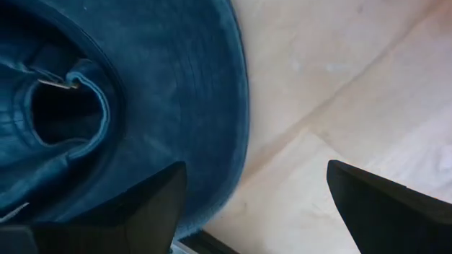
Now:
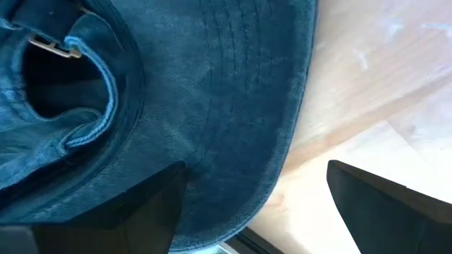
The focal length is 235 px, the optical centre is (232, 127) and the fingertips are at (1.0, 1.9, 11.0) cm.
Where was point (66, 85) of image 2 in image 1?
[61, 120]
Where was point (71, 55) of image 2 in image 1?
[71, 87]
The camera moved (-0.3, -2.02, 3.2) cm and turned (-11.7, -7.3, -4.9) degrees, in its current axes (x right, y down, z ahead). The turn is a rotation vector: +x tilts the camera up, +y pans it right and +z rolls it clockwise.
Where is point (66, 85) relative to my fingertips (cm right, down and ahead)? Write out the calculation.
Same point in image 1: (61, 120)
Lens distortion: small
Without the rotation = (61, 120) rotated by (11.7, 7.3, 4.9) degrees = (102, 61)
Shift in x = 102 − 66 = 36 px
Pixels from centre = 102 − 232 = -130 px
Depth = (focal length × move right − pixels from centre × move ahead) / shift = (235 × (-0.3) − (-130) × 3.2) / 36 = (-70.5 − (-416)) / 36 = 345.5 / 36 = 9.6 cm
Right of the camera = (x − centre x) × depth / focal length = (66 − 232) × 9.6 / 235 = -6.8 cm
Down from the camera = (y − centre y) × depth / focal length = (85 − 127) × 9.6 / 235 = -1.7 cm
From the fingertips = (right, down, depth) − fingertips = (-6.8, -1.7, 9.6) − (1.0, 1.9, 11.0) = (-7.8, -3.6, -1.4) cm
Between the fingers? no
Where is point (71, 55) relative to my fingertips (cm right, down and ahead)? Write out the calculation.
Same point in image 1: (71, 87)
Lens distortion: small
Without the rotation = (71, 87) rotated by (11.7, 7.3, 4.9) degrees = (109, 28)
Shift in x = 109 − 71 = 38 px
Pixels from centre = 109 − 232 = -123 px
Depth = (focal length × move right − pixels from centre × move ahead) / shift = (235 × (-0.3) − (-123) × 3.2) / 38 = (-70.5 − (-393.6)) / 38 = 323.1 / 38 = 8.5 cm
Right of the camera = (x − centre x) × depth / focal length = (71 − 232) × 8.5 / 235 = -5.8 cm
Down from the camera = (y − centre y) × depth / focal length = (55 − 127) × 8.5 / 235 = -2.6 cm
From the fingertips = (right, down, depth) − fingertips = (-5.8, -2.6, 8.5) − (1.0, 1.9, 11.0) = (-6.8, -4.5, -2.5) cm
Between the fingers? no
